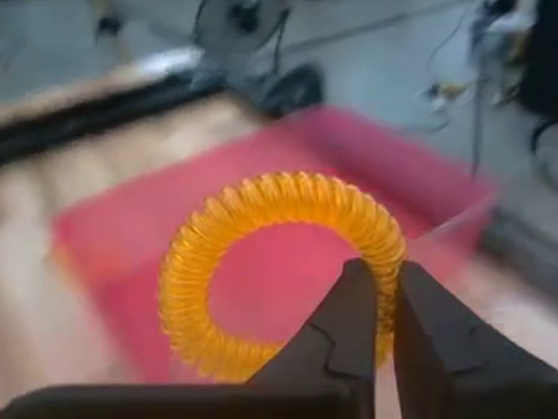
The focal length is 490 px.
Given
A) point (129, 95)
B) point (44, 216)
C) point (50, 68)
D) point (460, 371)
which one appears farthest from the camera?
point (50, 68)

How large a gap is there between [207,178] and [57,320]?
14.5 centimetres

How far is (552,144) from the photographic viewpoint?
2.00 m

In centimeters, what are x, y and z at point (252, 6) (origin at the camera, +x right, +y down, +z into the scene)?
(-13.7, -107.8, 257.8)

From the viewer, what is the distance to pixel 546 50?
1.95m

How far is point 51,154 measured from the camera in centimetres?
53.8

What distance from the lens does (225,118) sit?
572 millimetres

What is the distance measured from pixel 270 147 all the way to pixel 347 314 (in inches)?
13.64

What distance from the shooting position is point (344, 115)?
1.385 feet

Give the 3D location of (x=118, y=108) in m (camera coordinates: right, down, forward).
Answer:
(-0.186, -0.119, 0.588)

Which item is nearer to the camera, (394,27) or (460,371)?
(460,371)

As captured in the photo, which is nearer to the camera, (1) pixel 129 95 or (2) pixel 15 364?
(2) pixel 15 364

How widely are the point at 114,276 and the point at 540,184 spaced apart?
1827mm

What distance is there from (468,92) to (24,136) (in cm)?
235.8

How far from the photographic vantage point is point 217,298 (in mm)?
354

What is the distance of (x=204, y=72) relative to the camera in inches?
25.44

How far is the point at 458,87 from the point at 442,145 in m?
0.62

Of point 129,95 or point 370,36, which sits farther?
point 370,36

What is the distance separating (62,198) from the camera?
0.47 meters

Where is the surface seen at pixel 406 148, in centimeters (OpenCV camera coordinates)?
(10.2, -4.9, 37.9)

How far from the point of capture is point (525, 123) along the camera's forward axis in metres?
2.16

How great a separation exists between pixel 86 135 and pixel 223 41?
2.24 meters

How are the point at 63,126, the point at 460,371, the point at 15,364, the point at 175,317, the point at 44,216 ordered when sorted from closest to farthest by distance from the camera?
the point at 460,371 → the point at 175,317 → the point at 15,364 → the point at 44,216 → the point at 63,126
